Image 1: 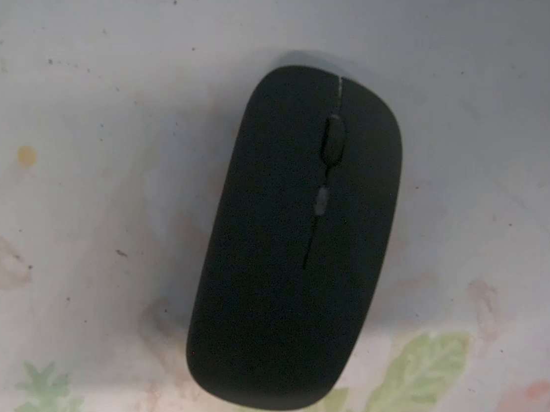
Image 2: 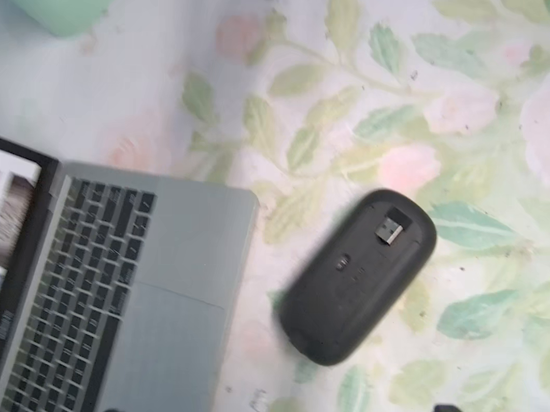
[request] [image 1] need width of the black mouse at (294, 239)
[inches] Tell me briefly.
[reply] Looks like 2.3 in.
